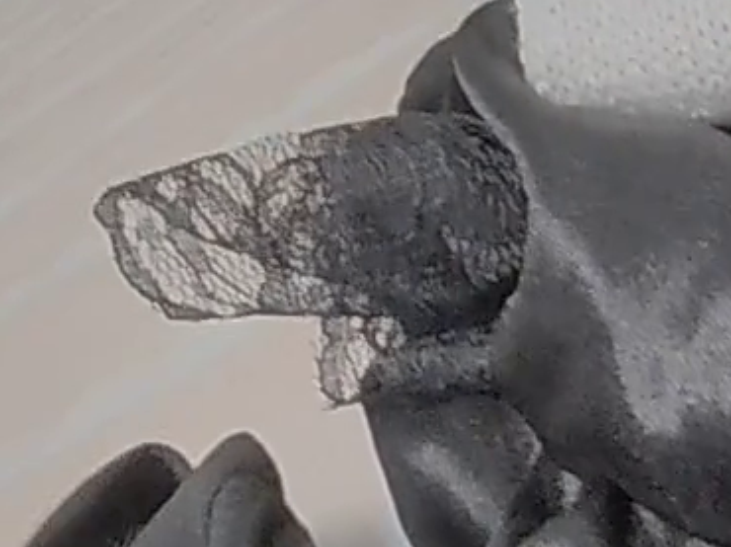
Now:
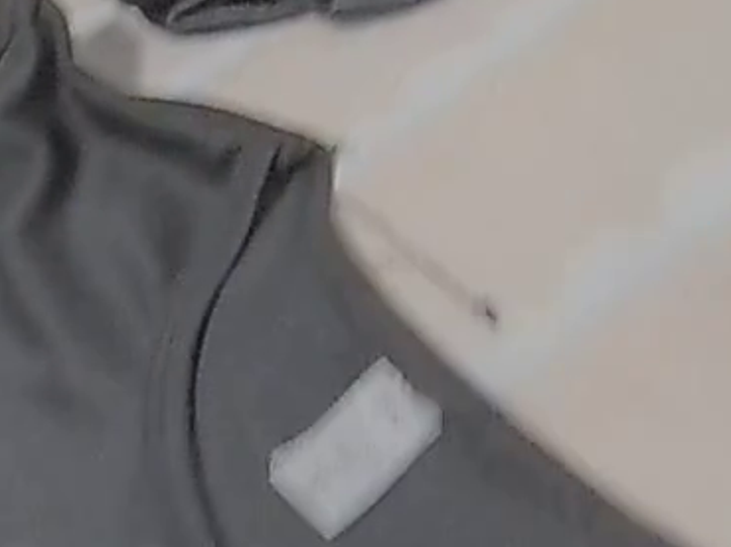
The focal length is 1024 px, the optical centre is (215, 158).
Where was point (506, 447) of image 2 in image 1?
out of view
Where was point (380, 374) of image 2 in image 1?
out of view
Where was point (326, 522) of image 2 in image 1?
out of view
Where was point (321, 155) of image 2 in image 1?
out of view
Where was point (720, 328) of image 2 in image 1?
out of view
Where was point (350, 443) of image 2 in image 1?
out of view
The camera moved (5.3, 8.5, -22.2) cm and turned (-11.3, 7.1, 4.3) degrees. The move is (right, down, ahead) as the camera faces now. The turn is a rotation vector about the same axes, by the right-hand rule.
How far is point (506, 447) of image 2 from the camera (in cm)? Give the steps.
Match in image 1: out of view, so can't triangulate
Estimated depth: about 18.9 cm
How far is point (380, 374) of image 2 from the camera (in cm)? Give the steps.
Match in image 1: out of view, so can't triangulate
Estimated depth: about 21.4 cm
